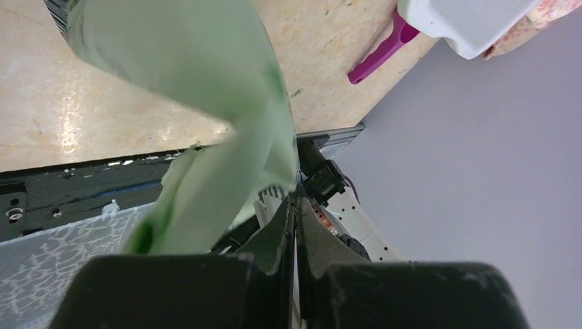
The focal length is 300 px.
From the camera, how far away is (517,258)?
751 millimetres

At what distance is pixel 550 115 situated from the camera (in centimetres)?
67.3

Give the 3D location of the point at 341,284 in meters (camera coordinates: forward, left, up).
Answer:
(0.034, -0.005, -0.014)

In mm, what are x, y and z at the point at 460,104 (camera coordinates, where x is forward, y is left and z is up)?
(774, -432, 158)

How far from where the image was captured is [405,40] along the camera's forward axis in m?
0.477

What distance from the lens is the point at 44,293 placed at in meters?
0.497

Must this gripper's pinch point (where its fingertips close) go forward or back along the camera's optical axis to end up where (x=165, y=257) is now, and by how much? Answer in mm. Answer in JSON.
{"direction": "back", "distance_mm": 115}

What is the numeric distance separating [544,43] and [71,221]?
0.962 metres

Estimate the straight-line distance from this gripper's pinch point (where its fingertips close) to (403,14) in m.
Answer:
0.128

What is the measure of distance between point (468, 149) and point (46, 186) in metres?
0.866

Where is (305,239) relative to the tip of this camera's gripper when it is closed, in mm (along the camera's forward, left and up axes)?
(-60, -3, -3)

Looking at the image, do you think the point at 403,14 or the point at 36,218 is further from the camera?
the point at 36,218

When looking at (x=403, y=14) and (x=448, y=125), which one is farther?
(x=448, y=125)

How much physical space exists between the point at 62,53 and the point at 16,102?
56mm

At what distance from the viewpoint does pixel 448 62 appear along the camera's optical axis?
77.3 centimetres

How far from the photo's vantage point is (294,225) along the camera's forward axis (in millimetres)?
105

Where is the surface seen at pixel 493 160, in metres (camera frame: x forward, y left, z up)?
(0.752, -0.505, 0.011)

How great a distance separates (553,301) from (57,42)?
3.416 ft

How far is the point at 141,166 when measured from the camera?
392mm

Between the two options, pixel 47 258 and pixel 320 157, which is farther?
pixel 320 157

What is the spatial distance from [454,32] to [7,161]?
0.412 metres

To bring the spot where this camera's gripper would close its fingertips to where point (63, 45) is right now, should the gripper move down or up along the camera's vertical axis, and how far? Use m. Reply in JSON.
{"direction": "up", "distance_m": 0.107}

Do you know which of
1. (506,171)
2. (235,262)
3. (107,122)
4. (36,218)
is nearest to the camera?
(235,262)

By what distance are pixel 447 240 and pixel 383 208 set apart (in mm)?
201

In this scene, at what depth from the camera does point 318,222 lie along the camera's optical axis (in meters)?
0.106

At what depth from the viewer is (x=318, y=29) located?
38.5 centimetres

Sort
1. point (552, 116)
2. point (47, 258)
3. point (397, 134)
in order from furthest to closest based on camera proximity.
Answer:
point (397, 134) > point (552, 116) > point (47, 258)
